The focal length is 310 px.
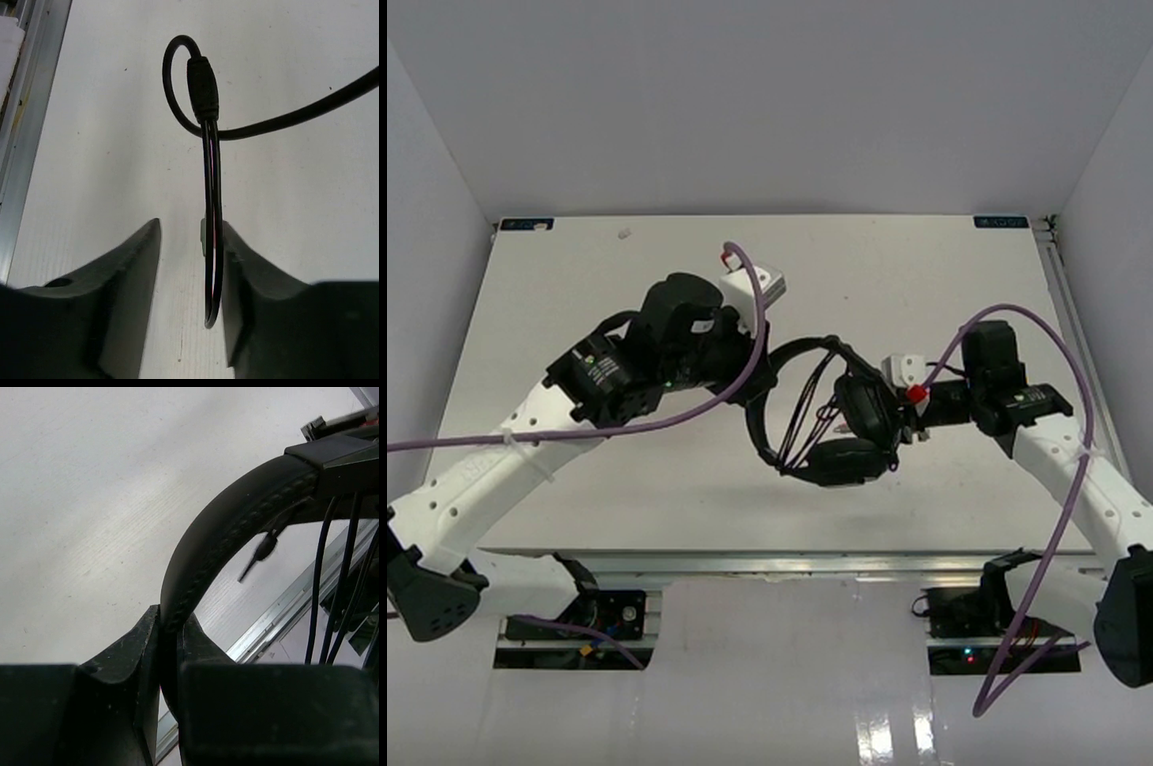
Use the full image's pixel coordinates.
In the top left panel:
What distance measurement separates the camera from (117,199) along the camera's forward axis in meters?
0.31

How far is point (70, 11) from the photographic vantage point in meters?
0.39

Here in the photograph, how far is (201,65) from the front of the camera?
0.438 feet

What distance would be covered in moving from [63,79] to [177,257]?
0.771ft

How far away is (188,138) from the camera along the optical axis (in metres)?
0.35

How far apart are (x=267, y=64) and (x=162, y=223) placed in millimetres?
260

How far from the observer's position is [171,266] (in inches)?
11.78

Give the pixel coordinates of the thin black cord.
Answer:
(212, 181)

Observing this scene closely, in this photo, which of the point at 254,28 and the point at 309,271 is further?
the point at 254,28

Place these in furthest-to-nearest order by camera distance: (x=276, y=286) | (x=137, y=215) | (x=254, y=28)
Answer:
(x=254, y=28)
(x=137, y=215)
(x=276, y=286)

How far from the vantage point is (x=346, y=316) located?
3.2cm

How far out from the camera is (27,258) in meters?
0.28

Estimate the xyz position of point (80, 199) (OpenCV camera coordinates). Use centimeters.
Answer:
(-10.7, 1.1, 30.7)

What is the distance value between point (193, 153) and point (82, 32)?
0.20 metres

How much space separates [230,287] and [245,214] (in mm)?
247

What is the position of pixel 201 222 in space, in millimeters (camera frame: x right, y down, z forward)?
(13, 33, 313)

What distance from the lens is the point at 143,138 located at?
342 millimetres

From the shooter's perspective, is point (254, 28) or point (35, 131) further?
point (254, 28)
